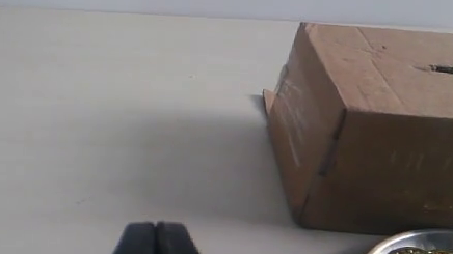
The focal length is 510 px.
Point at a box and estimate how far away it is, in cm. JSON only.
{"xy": [379, 120], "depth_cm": 31.6}
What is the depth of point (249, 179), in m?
0.415
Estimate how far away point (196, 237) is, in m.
0.359
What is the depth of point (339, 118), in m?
0.319
